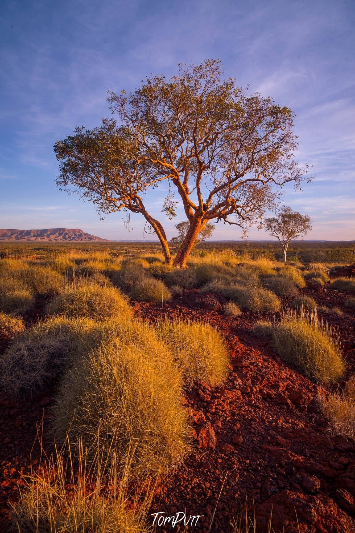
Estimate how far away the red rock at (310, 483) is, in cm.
201.0
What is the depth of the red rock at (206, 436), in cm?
254.7
